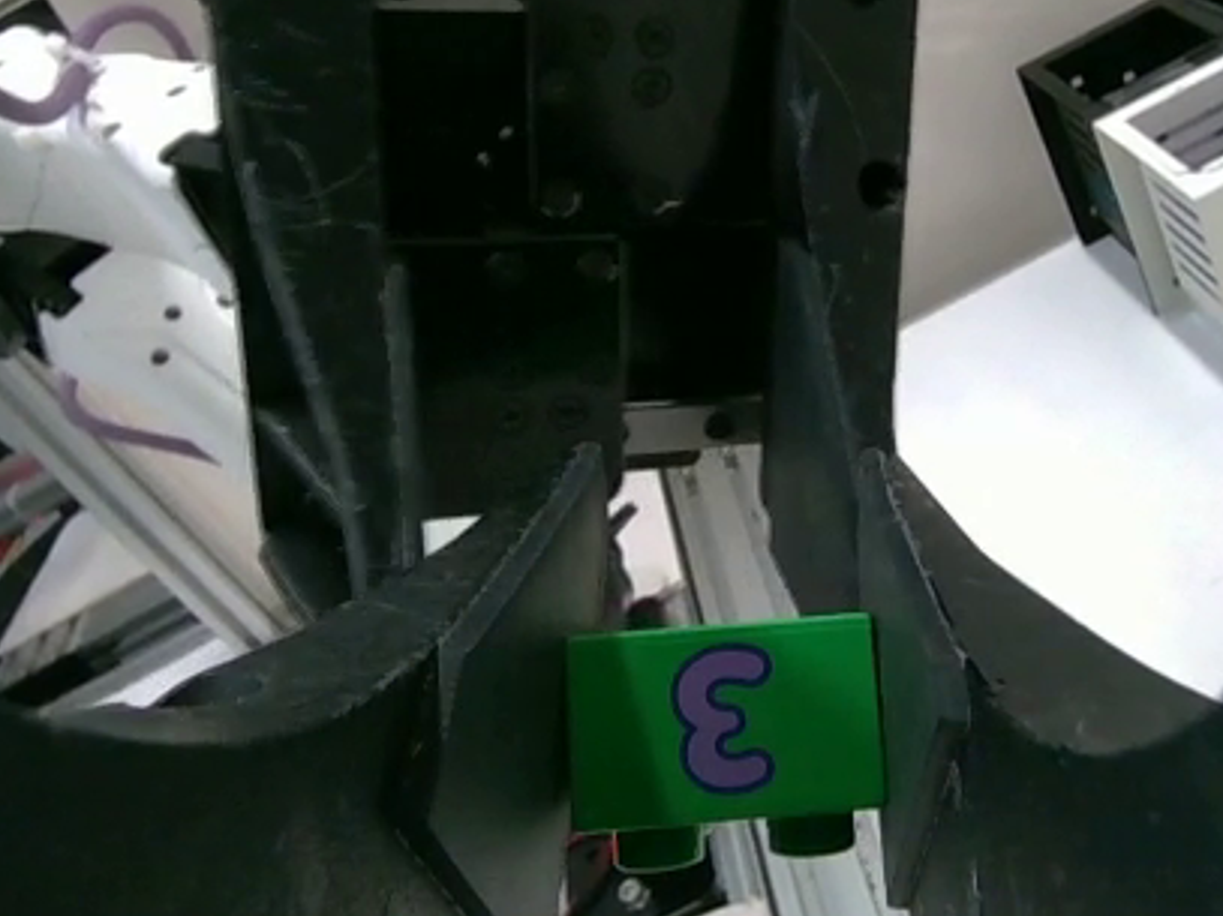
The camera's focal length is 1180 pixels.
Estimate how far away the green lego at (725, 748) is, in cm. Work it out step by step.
Real span ≈ 1.9 cm
Opposite edges: (715, 625), (731, 817)
Span in the image = √((731 − 715)² + (817 − 625)²) = 193 px
Depth = focal length × real span ÷ span in the image = 1180 × 1.9 ÷ 193 = 11.6 cm
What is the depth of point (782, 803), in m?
0.117
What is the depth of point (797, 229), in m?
0.178
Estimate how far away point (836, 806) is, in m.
0.117
